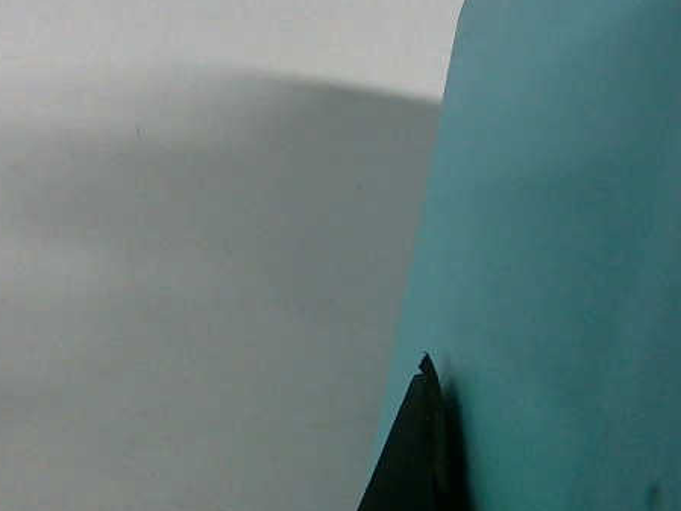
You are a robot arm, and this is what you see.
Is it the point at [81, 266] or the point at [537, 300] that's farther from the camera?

point at [81, 266]

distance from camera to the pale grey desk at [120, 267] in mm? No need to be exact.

243

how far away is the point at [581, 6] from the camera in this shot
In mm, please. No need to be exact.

74

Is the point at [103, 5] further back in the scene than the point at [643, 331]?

Yep

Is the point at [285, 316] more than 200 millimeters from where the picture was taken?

Yep

